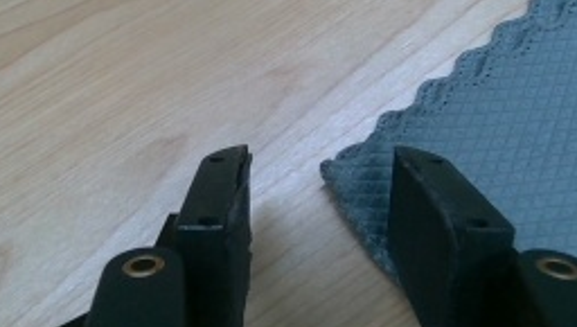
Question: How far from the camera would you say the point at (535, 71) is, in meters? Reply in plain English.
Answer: From where the picture was taken, the point at (535, 71) is about 0.125 m away.

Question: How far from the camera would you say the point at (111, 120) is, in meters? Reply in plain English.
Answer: From where the picture was taken, the point at (111, 120) is about 0.129 m away.

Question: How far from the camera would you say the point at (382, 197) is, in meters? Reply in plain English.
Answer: From where the picture was taken, the point at (382, 197) is about 0.105 m away.

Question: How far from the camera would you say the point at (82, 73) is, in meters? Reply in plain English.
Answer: From where the picture was taken, the point at (82, 73) is about 0.136 m away.

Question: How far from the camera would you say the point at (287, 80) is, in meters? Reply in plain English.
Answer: From where the picture was taken, the point at (287, 80) is about 0.130 m away.

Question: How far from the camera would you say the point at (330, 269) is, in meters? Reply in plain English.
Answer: From where the picture was taken, the point at (330, 269) is about 0.111 m away.

